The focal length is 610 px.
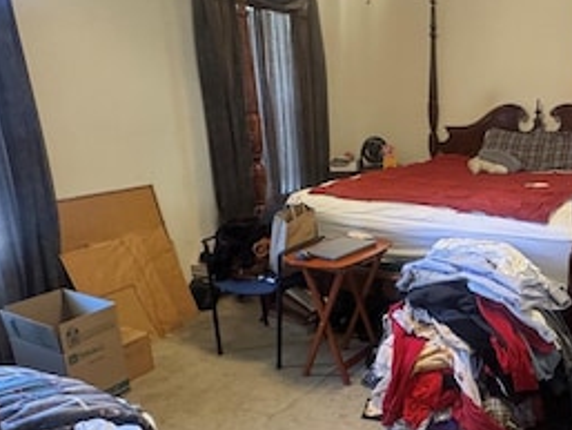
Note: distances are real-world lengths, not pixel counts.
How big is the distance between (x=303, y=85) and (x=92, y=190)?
5.95ft

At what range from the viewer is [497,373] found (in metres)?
2.14

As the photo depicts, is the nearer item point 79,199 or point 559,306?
point 559,306

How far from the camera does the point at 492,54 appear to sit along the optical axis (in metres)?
4.56

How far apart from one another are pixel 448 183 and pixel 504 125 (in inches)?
48.2

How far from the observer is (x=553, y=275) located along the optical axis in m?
2.49

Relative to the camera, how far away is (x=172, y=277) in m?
3.86

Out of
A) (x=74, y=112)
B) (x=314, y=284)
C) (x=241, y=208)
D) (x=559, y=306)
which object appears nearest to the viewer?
(x=559, y=306)

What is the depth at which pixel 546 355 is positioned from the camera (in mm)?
2101

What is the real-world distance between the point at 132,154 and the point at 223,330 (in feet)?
3.83

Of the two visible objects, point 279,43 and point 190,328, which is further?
point 279,43

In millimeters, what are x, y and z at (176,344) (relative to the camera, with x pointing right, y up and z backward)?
(-560, -722, -3518)

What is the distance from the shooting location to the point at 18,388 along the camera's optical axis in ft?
5.29

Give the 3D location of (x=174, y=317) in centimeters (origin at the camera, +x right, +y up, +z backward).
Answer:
(-62, -62, -381)

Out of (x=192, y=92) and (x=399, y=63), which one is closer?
(x=192, y=92)

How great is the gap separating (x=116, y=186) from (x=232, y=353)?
1.22 m

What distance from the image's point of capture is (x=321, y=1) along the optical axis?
5129mm

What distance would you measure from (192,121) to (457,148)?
6.65 feet

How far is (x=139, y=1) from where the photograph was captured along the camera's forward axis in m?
3.86

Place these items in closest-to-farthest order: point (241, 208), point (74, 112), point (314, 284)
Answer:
point (314, 284) → point (74, 112) → point (241, 208)

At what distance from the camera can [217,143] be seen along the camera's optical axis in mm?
4202

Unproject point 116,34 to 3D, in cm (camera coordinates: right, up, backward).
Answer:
(-89, 99, -377)

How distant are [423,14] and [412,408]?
357 centimetres
